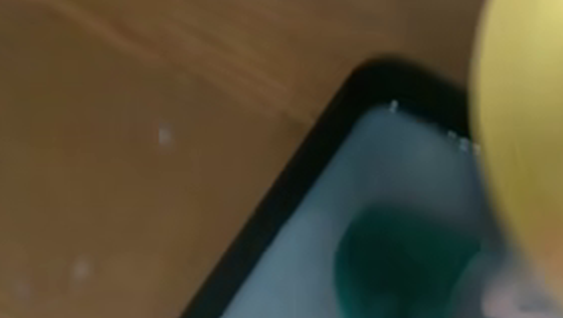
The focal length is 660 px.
Give me the depth of the spot at (264,176). Answer in inches. A rough figure will do. approximately 15 inches
I'd like the distance from the camera to the spot at (133,105). Answer in inches. A rough figure will do. approximately 16 inches
How far from the camera would you say the spot at (399,31) is in inches? A rough figure will do. approximately 16 inches
What's the 3D distance the spot at (216,202) to the spot at (417,168) in inches? A rough figure will do. approximately 4 inches
Is it the spot at (21,3) or the spot at (543,188) that's farther from the camera? the spot at (21,3)
Estimate the true distance between the spot at (21,3) and the spot at (399,31). Answer in inches. A rough figure will do. approximately 10 inches
Find the distance between the spot at (216,202) and the camera. Answer in inches. A rough figure will do. approximately 14 inches
